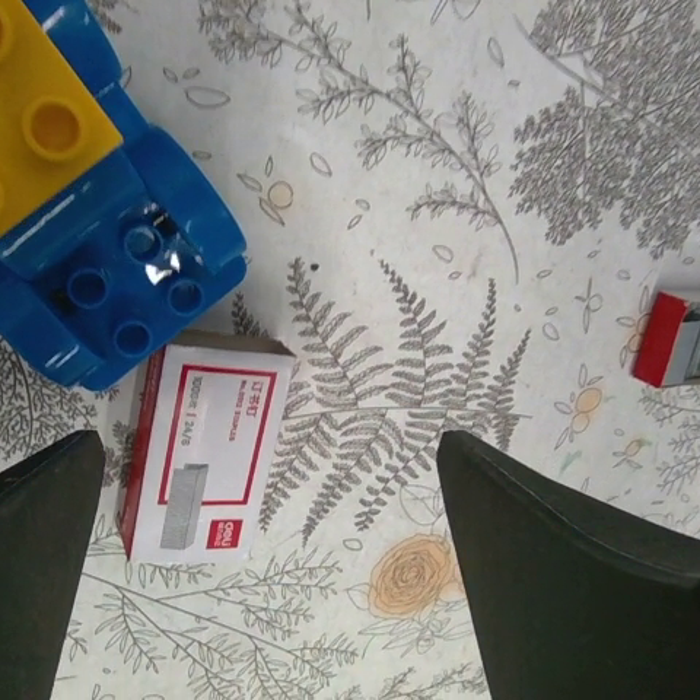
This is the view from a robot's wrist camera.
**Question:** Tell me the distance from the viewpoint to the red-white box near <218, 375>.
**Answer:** 168 millimetres

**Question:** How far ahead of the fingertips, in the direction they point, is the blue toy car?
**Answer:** 23 millimetres

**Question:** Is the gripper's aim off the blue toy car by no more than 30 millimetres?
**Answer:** No

